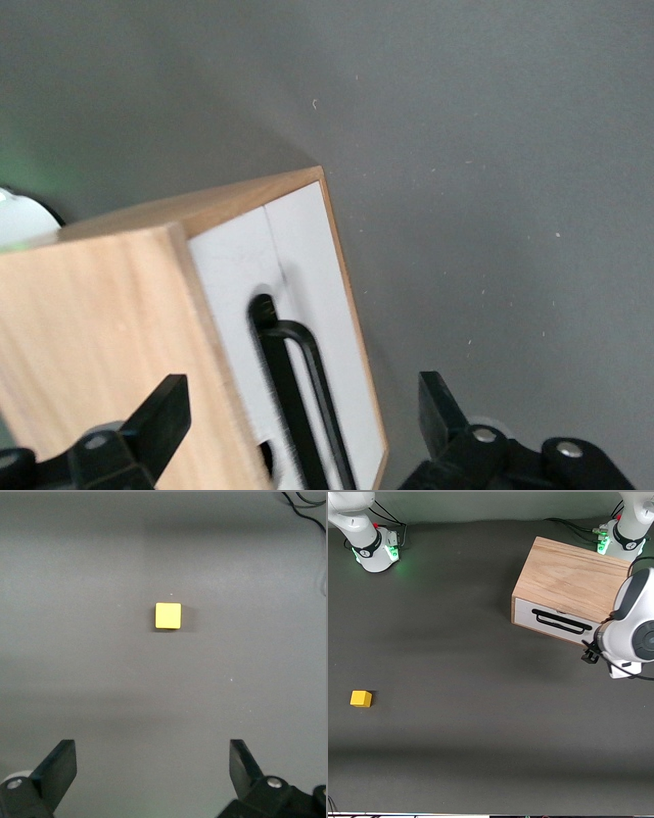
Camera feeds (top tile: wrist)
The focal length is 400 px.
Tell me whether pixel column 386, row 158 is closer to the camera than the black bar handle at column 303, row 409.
No
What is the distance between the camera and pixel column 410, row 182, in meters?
Estimated at 0.357 m.
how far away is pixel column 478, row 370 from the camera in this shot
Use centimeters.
About 39.4 cm.
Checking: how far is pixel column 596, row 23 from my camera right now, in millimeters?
Looks like 274 mm.
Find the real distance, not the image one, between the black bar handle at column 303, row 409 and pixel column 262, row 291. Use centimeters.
Close to 9.6 cm.
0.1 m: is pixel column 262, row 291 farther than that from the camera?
Yes
